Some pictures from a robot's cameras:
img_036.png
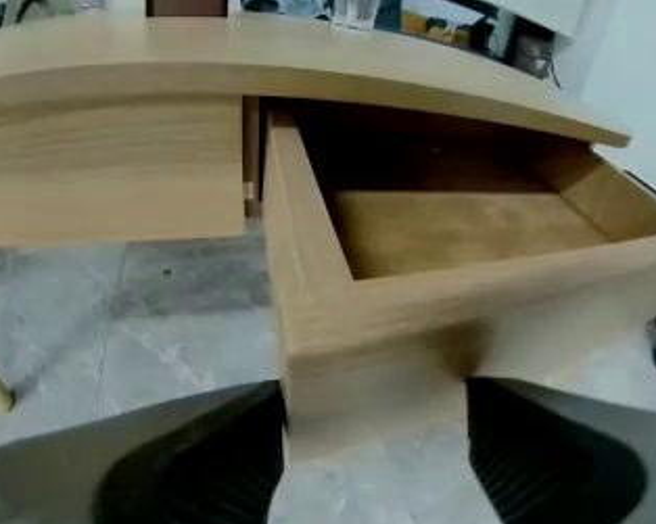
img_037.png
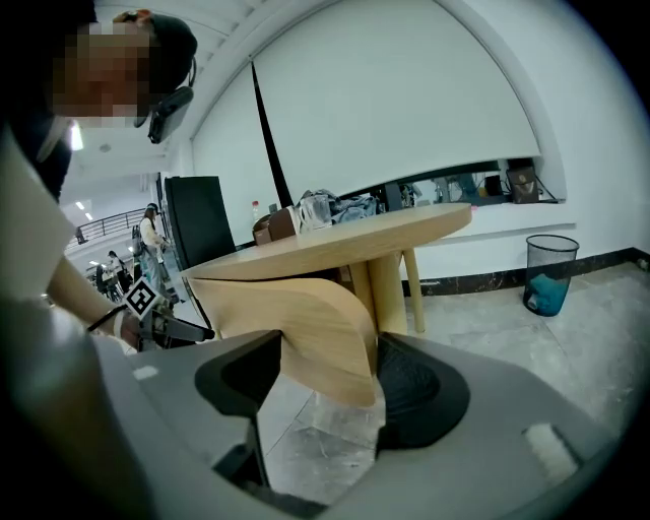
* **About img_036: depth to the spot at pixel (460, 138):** 14.0 in
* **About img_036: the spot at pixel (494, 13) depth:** 40.7 in
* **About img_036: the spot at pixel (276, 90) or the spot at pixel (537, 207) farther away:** the spot at pixel (537, 207)
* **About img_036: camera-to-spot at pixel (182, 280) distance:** 23.4 in
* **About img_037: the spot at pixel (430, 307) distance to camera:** 23.7 in
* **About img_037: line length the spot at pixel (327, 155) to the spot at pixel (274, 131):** 23.3 in
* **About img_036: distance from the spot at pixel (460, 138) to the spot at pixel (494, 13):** 51.2 in
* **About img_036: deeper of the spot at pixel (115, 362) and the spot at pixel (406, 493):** the spot at pixel (115, 362)
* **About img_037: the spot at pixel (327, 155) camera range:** 35.7 in
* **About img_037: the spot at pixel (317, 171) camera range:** 38.9 in
